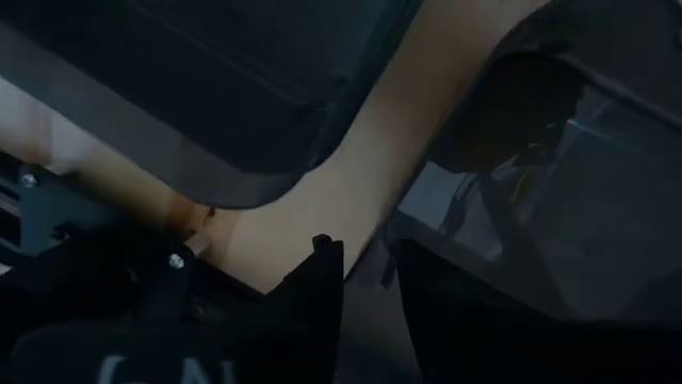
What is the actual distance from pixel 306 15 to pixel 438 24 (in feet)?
0.19

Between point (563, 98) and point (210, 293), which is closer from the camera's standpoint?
point (563, 98)

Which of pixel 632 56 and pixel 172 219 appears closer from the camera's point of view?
pixel 632 56

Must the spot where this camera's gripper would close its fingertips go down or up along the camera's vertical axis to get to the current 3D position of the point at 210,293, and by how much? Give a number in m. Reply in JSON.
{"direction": "down", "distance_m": 0.043}

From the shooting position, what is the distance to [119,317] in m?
0.21

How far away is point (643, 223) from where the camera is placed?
0.524ft

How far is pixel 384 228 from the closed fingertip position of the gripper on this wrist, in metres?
0.08

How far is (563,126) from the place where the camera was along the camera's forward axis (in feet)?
0.50

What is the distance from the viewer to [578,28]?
0.14m

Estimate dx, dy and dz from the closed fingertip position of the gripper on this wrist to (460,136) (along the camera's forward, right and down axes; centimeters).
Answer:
(5.3, 4.5, -4.7)

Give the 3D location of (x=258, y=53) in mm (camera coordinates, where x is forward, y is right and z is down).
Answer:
(160, -40, -66)

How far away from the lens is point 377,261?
0.650 ft

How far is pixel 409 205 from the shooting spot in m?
0.18

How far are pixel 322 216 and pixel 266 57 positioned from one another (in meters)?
0.09

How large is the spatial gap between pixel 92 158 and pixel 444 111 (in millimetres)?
217

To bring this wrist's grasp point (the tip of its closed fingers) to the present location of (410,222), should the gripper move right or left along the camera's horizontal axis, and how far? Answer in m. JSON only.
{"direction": "right", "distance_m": 0.026}

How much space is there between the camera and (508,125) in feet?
0.51

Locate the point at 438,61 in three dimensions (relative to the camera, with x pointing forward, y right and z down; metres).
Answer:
(0.152, 0.042, -0.059)

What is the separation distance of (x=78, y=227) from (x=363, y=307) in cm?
18.7

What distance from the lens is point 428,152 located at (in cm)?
16.9

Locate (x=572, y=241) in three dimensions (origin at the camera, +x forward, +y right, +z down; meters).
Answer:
(0.170, 0.113, 0.023)

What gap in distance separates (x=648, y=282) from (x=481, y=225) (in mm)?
84

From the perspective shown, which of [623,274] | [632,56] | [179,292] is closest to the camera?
[632,56]

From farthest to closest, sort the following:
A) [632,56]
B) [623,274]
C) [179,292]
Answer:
[179,292]
[623,274]
[632,56]

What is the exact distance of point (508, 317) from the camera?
0.197 ft

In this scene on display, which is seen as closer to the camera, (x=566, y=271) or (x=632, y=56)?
(x=632, y=56)

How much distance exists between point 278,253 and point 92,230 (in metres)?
0.12
